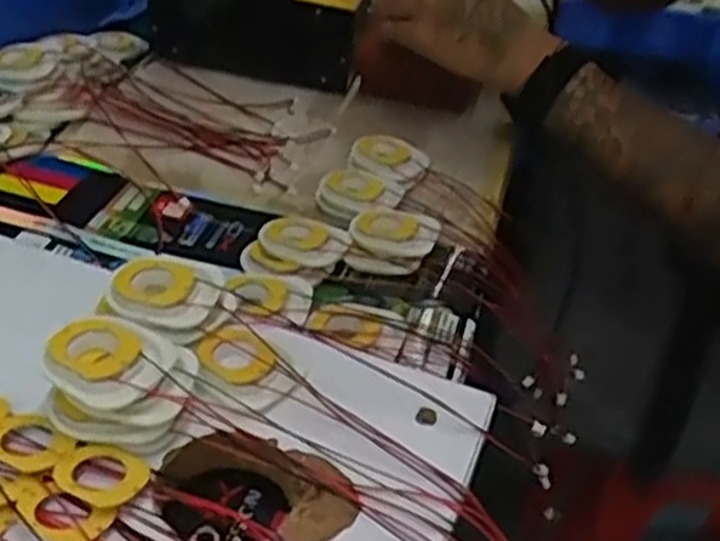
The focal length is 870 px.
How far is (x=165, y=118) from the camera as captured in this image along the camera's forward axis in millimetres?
699

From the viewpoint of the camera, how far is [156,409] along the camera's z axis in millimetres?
391

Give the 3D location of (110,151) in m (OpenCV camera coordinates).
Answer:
(-0.183, -0.088, 0.642)

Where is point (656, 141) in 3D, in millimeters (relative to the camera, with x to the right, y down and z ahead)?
(218, -95, 629)

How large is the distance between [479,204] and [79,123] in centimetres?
31.7

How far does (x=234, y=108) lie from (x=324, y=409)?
37.0 cm

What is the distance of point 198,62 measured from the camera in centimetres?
78.3

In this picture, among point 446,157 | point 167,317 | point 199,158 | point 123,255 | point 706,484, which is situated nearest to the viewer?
point 167,317

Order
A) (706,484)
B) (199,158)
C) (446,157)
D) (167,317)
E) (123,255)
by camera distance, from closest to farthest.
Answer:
(167,317)
(123,255)
(199,158)
(446,157)
(706,484)

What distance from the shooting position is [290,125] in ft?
2.327

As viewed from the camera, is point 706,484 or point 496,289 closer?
point 496,289

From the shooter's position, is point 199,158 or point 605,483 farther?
point 605,483

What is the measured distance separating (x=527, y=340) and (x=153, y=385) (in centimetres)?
28.7

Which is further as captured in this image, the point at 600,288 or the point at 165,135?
the point at 600,288

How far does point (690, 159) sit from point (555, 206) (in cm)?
13.4

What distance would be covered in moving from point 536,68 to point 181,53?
324 mm

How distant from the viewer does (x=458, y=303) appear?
0.552 m

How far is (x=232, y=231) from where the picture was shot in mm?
603

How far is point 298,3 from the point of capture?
2.387 ft

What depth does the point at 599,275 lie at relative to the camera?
0.750m

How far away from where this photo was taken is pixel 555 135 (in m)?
0.673

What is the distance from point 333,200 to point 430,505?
28.1cm

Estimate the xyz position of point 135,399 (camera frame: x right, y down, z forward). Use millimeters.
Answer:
(-100, 57, 391)
